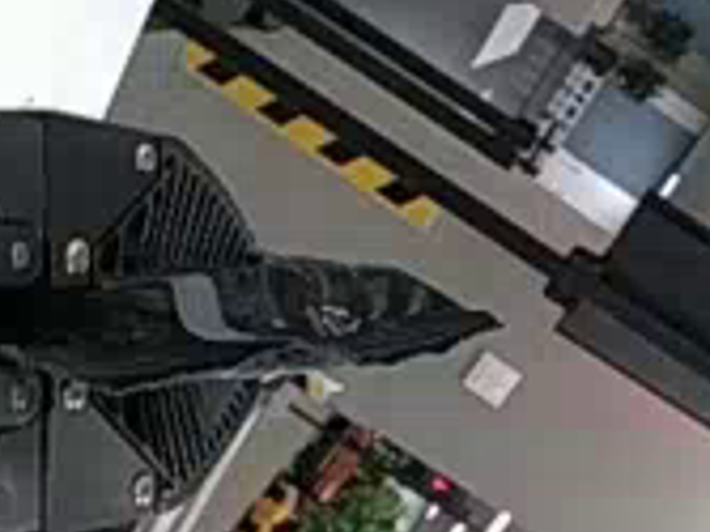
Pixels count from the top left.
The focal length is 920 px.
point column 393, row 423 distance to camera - 2.57 meters
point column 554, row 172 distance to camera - 11.71 meters
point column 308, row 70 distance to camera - 2.71 meters
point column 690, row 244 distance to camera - 1.63 meters
